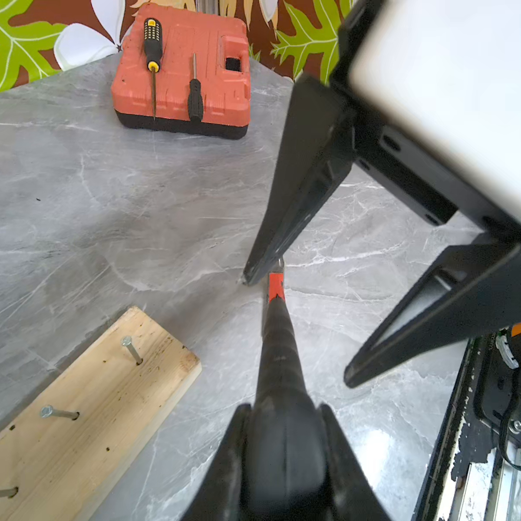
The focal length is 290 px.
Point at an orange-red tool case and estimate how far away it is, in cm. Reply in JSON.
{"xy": [209, 35], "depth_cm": 50.4}
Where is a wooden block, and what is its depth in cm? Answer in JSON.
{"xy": [64, 458], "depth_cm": 20.6}
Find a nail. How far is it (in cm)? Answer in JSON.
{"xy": [128, 339], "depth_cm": 23.4}
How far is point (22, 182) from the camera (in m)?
0.359
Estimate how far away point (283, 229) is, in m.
0.116
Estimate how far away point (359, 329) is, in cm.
34.1
